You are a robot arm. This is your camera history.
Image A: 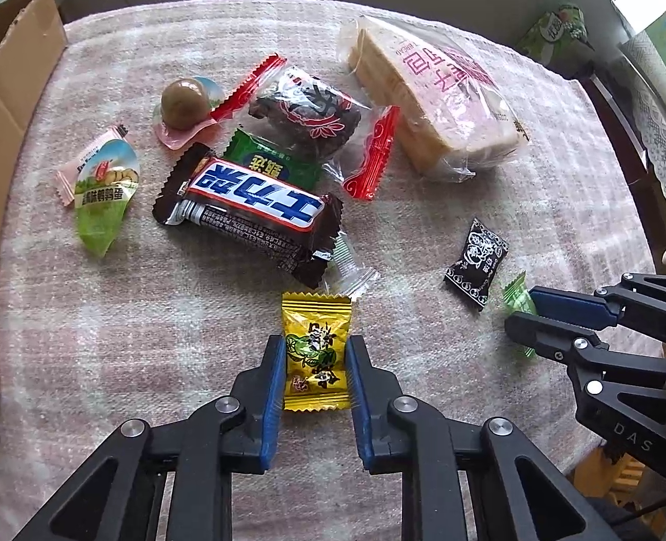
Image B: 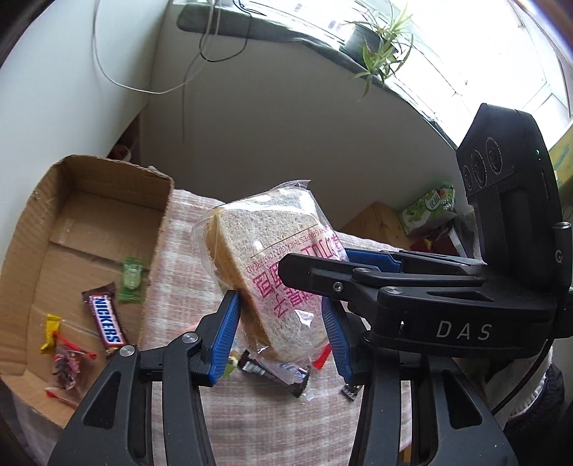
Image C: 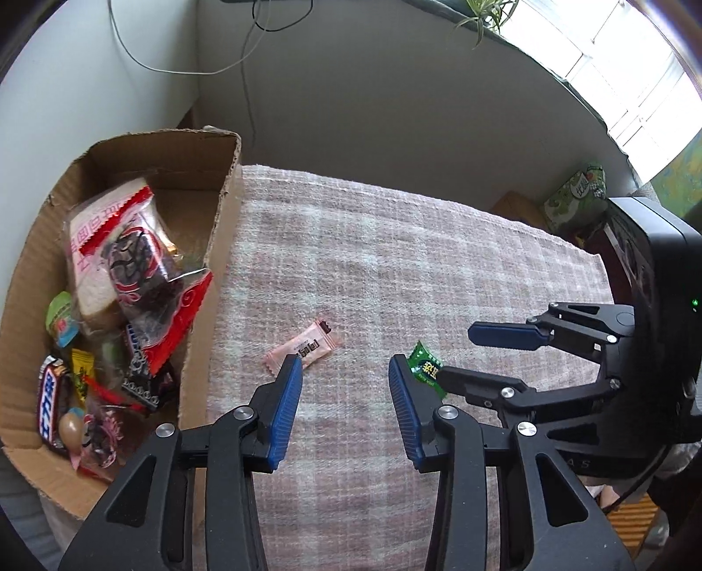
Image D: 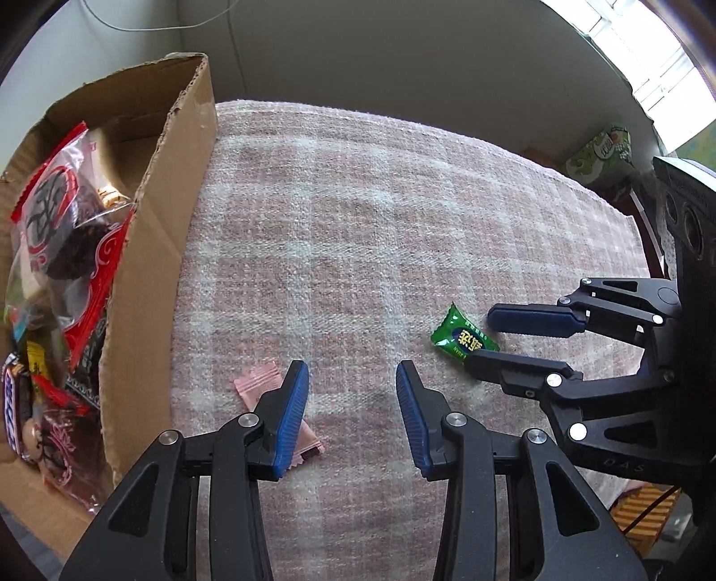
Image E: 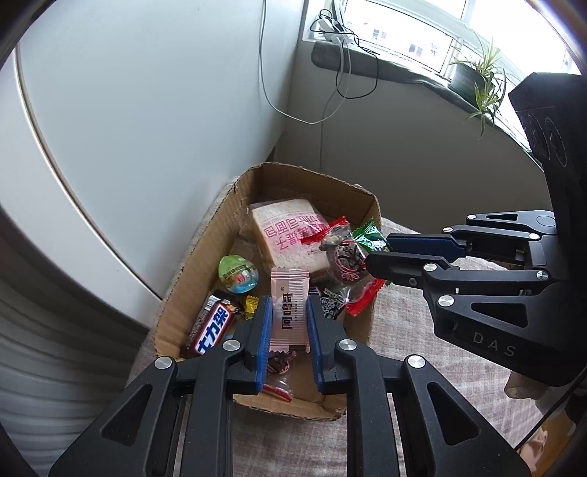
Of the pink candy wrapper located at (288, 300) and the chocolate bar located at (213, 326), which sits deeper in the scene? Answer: The chocolate bar is deeper.
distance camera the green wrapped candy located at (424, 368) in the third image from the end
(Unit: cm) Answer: Maybe 18.5 centimeters.
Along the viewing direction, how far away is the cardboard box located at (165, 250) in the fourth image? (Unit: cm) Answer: The depth is 9.5 centimeters.
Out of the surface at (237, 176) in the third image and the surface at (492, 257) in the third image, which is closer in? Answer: I'd say the surface at (237, 176) in the third image.
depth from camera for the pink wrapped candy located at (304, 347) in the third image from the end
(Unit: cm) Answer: Depth: 17.1 centimeters.
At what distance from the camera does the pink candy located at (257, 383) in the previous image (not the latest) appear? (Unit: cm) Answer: Close to 11.7 centimeters.
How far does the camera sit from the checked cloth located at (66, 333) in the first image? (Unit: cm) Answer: 10.1 centimeters.
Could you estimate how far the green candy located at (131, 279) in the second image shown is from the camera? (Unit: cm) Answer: About 18.6 centimeters.
